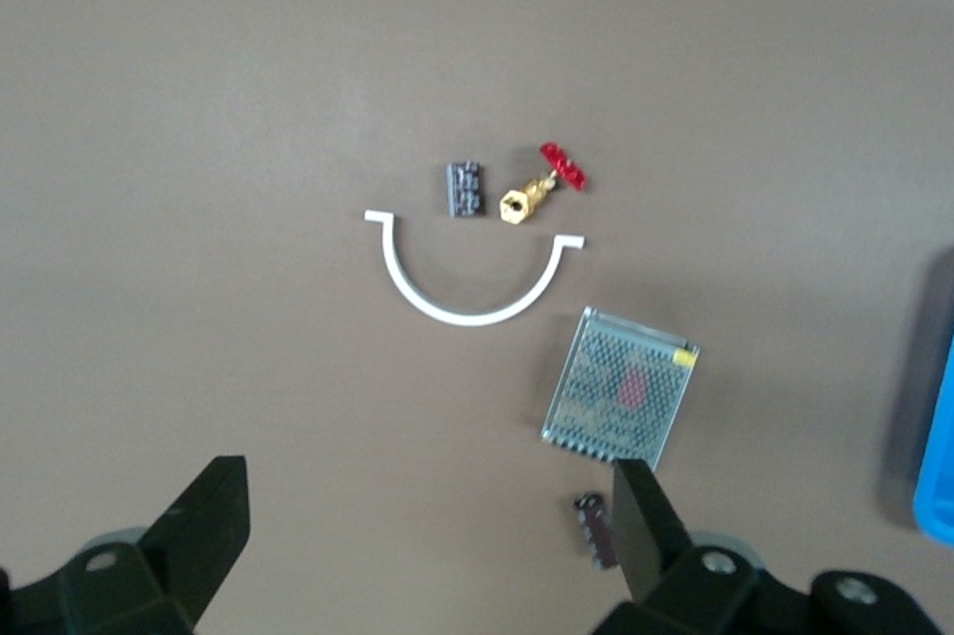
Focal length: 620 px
Operator: From the wrist camera view, how far is the white bracket at (562, 242) from the fingertips? Answer in a sentence.
Robot: The white bracket at (562, 242) is located 0.404 metres from the end effector's fingertips.
